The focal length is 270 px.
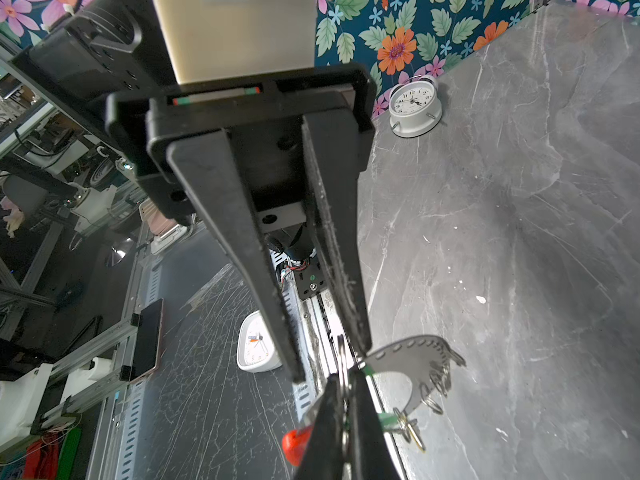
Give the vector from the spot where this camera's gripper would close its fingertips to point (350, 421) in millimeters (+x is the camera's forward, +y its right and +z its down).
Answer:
(-24, 0, -3)

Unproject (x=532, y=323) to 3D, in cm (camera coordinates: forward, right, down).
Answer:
(32.8, 27.5, 10.2)

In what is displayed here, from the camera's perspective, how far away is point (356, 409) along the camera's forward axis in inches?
2.90

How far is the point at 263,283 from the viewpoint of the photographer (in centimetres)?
8.7

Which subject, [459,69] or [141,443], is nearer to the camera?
[141,443]

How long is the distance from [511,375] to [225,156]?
1.294 feet

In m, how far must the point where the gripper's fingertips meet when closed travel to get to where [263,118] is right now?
0.095

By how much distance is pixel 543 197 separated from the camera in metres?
0.389

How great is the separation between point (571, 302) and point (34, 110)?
102.7cm

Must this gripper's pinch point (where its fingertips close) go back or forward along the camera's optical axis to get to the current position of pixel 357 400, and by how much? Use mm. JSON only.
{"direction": "back", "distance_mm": 19}

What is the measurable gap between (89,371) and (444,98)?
103.7cm

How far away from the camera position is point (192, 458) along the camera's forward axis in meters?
0.477

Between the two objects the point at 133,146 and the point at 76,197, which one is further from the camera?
the point at 76,197

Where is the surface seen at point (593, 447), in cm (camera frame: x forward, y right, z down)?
(25.8, 28.2, 20.1)

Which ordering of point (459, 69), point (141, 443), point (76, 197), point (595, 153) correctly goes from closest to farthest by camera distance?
point (595, 153) < point (141, 443) < point (459, 69) < point (76, 197)

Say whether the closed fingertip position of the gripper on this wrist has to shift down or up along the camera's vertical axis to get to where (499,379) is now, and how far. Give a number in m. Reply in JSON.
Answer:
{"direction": "down", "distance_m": 0.115}

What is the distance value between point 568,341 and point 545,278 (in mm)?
77

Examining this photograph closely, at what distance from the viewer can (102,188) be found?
3.684 feet

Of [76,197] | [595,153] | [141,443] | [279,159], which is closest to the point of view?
[279,159]

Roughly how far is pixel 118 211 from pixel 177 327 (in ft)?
2.393

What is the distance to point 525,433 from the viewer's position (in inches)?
11.34

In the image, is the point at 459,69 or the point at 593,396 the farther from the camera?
the point at 459,69

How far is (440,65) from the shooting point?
69.0 cm

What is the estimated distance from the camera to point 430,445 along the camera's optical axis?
0.328 metres

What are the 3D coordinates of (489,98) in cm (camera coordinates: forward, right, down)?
(52.7, 35.7, -27.9)

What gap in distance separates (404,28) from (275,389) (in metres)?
0.768

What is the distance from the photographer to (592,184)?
0.362 metres
